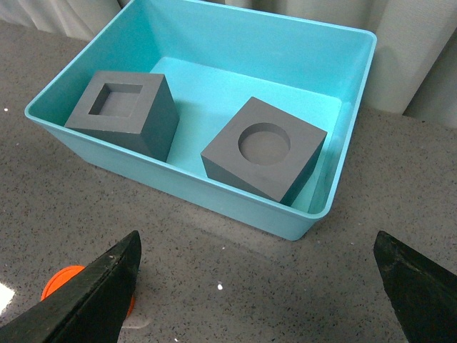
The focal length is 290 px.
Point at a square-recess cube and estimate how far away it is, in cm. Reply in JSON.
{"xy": [126, 110], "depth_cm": 32.8}
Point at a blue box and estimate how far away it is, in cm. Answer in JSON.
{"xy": [221, 55], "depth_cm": 42.6}
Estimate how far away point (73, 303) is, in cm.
6.5
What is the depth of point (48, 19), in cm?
53.0
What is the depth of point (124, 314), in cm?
8.8
